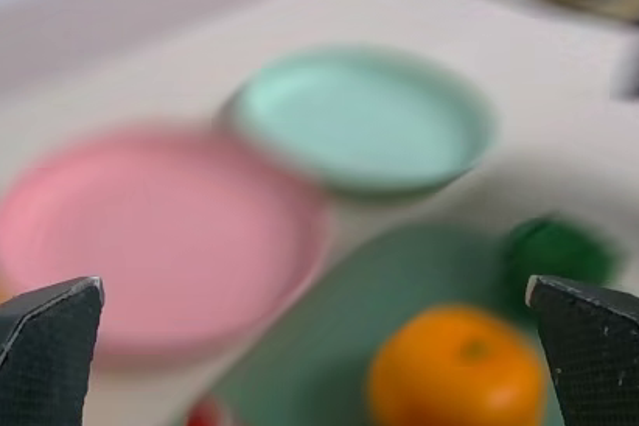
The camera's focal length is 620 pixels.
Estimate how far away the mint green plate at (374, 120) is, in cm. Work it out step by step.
True size ~ 20.6 cm
Endpoints: (234, 109), (493, 131)
Size in the image = sqrt((493 - 234)**2 + (131 - 109)**2) = 260 px
Distance from the camera = focal length * true size / size in the image = 620 * 20.6 / 260 = 49.1 cm
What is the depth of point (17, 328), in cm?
7.3
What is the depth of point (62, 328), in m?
0.086
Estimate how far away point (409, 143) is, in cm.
46.4
